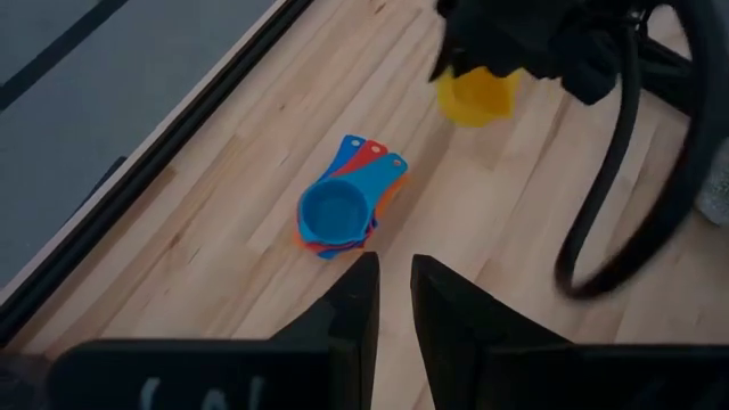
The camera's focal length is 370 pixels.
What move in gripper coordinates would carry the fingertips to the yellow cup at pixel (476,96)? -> Right by 8 cm; up by 4 cm; forward by 21 cm.
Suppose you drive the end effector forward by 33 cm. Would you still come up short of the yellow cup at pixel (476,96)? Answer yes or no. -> No.
